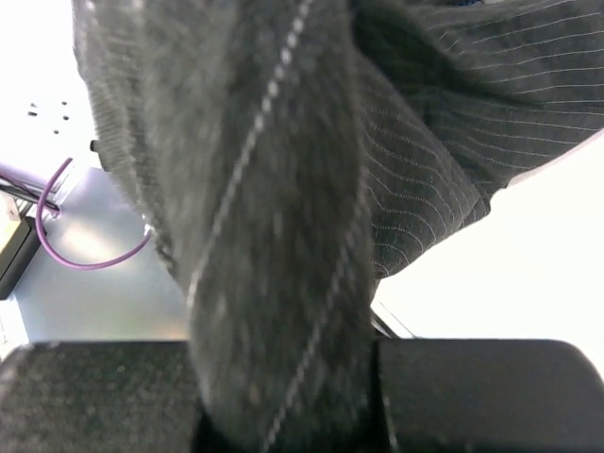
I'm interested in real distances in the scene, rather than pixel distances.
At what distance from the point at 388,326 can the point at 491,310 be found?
93mm

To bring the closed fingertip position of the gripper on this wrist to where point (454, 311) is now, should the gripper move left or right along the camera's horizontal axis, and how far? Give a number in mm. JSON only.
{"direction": "right", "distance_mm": 137}

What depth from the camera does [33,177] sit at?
68.5 cm

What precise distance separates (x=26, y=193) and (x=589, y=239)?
0.83 m

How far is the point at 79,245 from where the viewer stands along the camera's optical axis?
0.63 meters

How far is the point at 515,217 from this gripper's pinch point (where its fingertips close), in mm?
265

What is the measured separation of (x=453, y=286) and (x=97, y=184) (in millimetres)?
619

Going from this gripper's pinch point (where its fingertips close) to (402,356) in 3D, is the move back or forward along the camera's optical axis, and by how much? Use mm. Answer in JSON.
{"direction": "back", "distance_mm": 116}

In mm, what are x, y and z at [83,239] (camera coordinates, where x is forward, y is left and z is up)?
(635, 385, -15)

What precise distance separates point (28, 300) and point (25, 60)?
0.47 metres

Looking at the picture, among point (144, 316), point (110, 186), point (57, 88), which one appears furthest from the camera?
point (110, 186)

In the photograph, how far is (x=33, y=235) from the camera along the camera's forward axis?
67.1cm

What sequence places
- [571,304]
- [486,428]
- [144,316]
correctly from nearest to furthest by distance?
1. [486,428]
2. [571,304]
3. [144,316]

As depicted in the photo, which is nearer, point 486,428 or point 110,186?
point 486,428

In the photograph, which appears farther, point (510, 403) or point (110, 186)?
point (110, 186)

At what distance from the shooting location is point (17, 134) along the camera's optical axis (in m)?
0.39

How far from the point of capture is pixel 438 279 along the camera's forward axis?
1.142 ft

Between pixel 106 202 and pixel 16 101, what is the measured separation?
0.28m

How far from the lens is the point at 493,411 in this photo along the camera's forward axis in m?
0.03

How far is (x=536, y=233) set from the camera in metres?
0.32

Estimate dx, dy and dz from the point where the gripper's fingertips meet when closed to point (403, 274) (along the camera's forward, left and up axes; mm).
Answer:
(216, -98, -24)

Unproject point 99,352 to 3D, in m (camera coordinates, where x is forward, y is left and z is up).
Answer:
(0.034, 0.019, -0.011)

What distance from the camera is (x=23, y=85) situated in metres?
0.37

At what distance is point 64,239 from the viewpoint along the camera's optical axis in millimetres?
661

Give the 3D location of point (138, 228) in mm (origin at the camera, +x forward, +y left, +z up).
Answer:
(573, 261, 3)

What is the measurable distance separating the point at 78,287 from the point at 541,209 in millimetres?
655

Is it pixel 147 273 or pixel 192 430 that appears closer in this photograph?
pixel 192 430
